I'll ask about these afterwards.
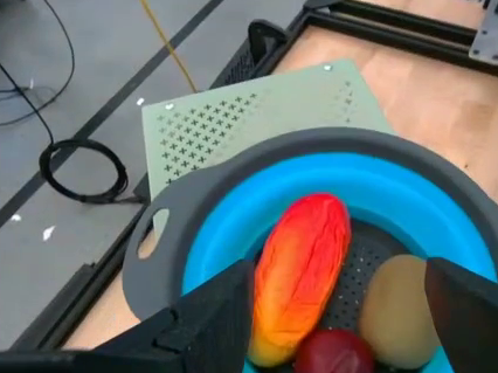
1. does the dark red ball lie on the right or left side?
Right.
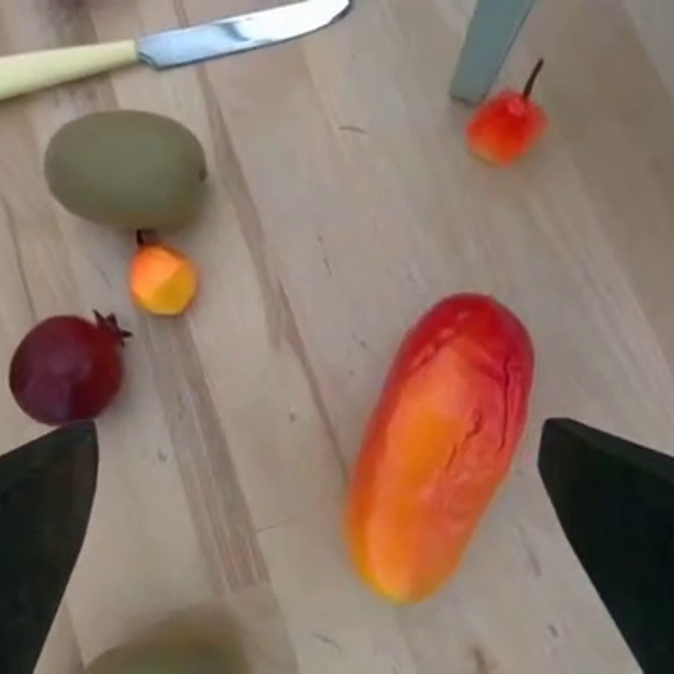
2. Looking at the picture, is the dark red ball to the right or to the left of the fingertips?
Left.
